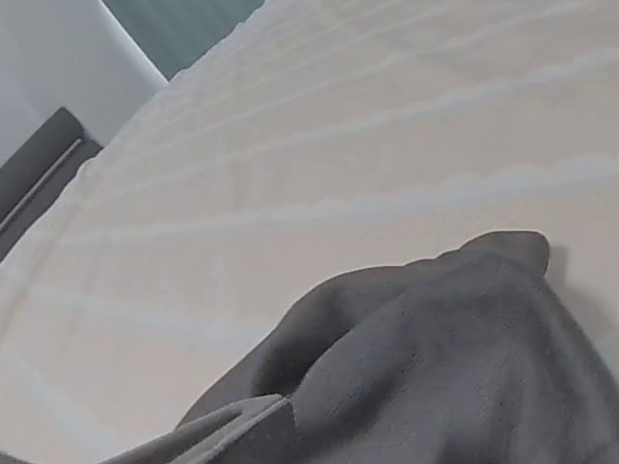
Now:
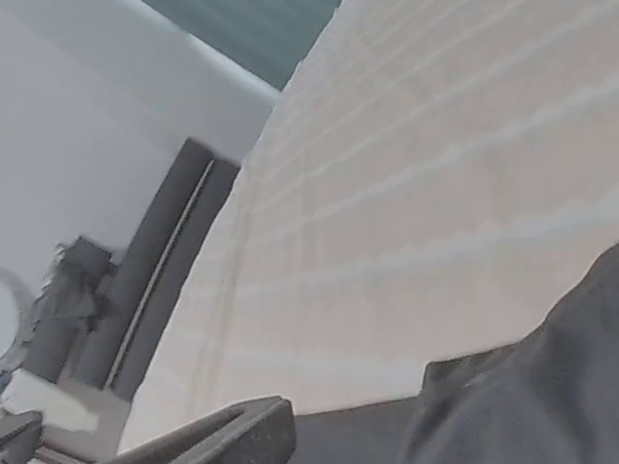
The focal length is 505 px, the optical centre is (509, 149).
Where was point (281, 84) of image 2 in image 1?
[171, 73]
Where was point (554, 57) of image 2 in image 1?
[393, 238]
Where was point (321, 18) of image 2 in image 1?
[236, 23]
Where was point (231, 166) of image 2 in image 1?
[94, 147]
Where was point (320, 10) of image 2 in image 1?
[237, 15]
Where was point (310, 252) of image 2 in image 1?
[63, 352]
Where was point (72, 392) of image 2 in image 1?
out of view
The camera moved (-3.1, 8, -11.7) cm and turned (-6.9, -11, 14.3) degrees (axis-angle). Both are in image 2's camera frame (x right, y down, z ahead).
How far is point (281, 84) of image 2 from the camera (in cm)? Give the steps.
Same point in image 1: (171, 73)
Lens distortion: too large to triangulate
Depth by eye ≈ 250.3 cm
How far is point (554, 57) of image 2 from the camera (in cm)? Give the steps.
Same point in image 1: (393, 238)
Lens distortion: small
Corrected for the turn = (393, 238) rotated by (6.9, 11, -14.3) degrees = (509, 189)
Disparity in y = 189 − 57 = 132 px
Pixels from centre = 189 − 149 = 40 px
Depth = (focal length × move down − pixels from centre × move ahead) ÷ disparity = (505 × 8 − 40 × (-11.7)) ÷ 132 = (4040 − (-468)) ÷ 132 = 4508 ÷ 132 = 34.2 cm
